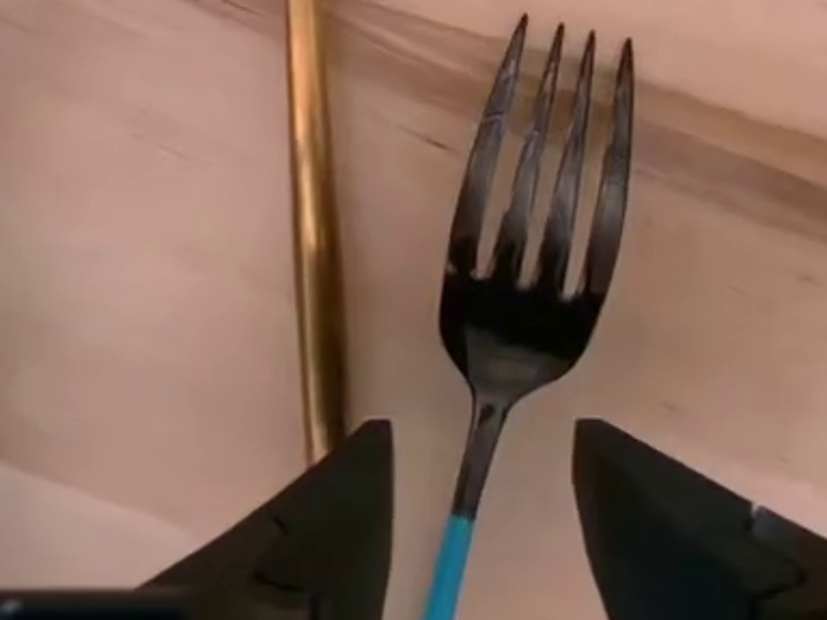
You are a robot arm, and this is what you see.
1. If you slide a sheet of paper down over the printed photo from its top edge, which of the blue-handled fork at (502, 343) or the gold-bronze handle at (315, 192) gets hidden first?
The gold-bronze handle
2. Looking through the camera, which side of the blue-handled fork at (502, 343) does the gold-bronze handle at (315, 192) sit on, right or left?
Left
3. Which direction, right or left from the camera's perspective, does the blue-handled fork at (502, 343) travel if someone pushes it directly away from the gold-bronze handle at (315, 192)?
Right
